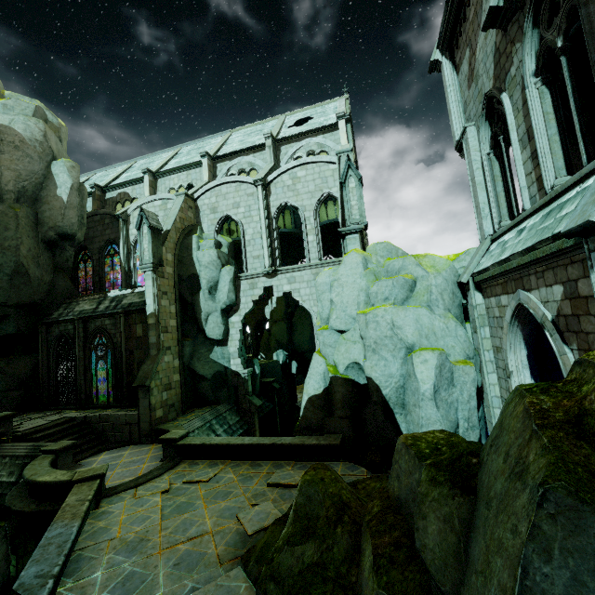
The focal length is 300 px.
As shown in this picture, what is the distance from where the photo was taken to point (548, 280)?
20.8ft

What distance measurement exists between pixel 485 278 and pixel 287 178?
49.0 feet

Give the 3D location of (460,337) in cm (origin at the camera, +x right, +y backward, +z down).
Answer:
(568, -1036, 141)

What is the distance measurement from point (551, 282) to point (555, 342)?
1.27m

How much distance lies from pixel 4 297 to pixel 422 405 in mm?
23863

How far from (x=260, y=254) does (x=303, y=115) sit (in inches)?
635

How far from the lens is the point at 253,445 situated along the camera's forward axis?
39.4 feet

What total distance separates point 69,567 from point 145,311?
41.8 feet

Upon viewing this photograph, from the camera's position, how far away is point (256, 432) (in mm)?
19625

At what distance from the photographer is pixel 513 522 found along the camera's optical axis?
241cm

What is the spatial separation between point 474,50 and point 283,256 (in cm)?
2820

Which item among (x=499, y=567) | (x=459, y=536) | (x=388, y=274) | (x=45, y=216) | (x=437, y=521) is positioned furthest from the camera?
(x=45, y=216)

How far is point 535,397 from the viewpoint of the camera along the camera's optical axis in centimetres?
308

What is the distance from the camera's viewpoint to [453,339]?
10305 mm

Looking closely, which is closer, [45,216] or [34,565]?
[34,565]

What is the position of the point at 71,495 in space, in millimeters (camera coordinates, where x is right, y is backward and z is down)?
(-7039, -9250, 6171)

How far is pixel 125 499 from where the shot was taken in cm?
1002

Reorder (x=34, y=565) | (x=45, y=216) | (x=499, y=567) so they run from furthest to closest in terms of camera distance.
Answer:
1. (x=45, y=216)
2. (x=34, y=565)
3. (x=499, y=567)

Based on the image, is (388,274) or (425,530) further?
(388,274)

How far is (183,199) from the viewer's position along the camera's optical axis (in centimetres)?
2089

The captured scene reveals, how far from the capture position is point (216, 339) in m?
20.1

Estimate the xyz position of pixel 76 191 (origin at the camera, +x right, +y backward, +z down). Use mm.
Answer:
(-15528, -20922, -7486)
